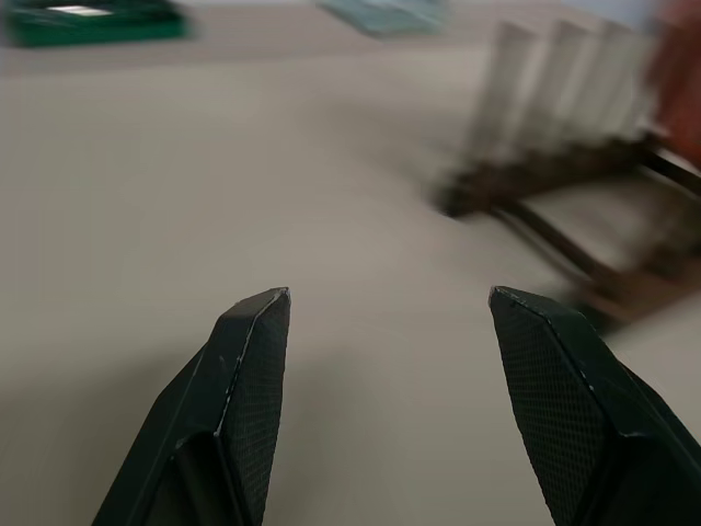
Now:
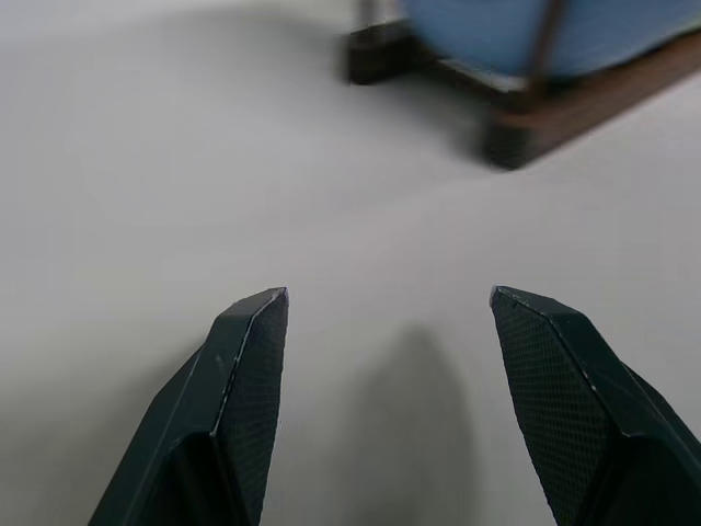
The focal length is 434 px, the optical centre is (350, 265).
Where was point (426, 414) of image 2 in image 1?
out of view
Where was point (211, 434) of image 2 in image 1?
on the gripper
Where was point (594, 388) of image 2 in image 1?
on the gripper
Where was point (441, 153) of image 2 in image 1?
hidden
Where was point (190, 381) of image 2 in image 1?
on the gripper
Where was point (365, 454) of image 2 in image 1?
out of view
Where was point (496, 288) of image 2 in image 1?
on the gripper
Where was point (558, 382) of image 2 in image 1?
on the gripper
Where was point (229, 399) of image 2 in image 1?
on the gripper
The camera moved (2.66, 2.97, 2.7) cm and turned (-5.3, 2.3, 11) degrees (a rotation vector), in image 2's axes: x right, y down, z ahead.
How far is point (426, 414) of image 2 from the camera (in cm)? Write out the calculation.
Match in image 1: out of view, so can't triangulate
Estimated depth ≈ 10.4 cm
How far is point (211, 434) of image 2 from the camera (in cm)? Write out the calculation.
Match in image 1: it moves with the camera, so can't triangulate
Estimated depth ≈ 5.8 cm
